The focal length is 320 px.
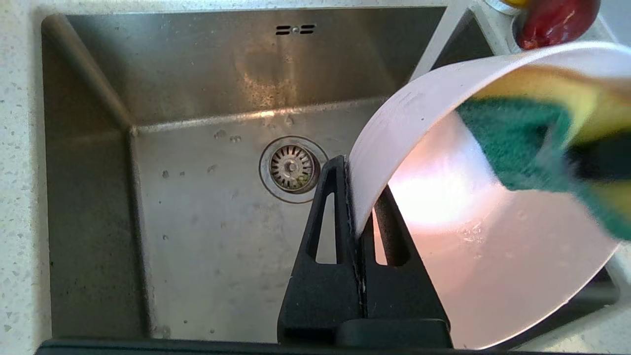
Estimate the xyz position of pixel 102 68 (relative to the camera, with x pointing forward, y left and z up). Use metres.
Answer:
(0.357, 0.244, 0.131)

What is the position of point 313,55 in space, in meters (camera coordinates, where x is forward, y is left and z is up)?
(0.435, 0.004, 0.175)

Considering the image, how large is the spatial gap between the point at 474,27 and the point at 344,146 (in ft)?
0.84

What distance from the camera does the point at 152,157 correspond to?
18.84 inches

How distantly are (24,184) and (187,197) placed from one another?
0.25 meters

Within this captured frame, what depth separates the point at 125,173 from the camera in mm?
438

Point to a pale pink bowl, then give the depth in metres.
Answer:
(492, 257), 0.177 metres

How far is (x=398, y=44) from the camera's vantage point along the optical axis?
18.01 inches

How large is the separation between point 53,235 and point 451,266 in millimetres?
282

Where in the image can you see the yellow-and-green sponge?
(512,143)

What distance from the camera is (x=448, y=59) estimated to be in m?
0.48

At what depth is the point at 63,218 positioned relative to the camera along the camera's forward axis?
0.837 ft

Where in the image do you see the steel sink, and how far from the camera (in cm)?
(196, 222), 46.8 cm

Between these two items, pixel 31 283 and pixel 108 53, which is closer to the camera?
pixel 31 283

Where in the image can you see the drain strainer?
(291,167)

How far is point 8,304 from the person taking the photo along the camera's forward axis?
202 mm

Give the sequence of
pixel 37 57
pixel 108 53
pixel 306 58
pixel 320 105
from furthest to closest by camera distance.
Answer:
pixel 320 105 → pixel 306 58 → pixel 108 53 → pixel 37 57

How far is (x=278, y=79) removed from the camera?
1.522 feet

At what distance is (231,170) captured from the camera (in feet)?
1.65

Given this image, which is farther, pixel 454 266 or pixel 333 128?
pixel 333 128

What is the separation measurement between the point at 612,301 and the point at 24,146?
557mm
